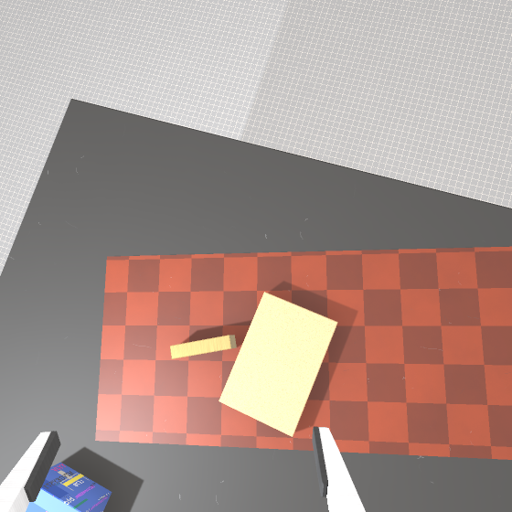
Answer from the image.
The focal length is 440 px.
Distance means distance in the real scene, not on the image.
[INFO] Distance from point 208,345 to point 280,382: 8 cm
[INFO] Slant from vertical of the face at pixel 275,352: 90 deg
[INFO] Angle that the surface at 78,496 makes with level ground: 90 deg
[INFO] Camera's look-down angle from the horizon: 77 deg
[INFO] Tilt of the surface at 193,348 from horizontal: 0 deg
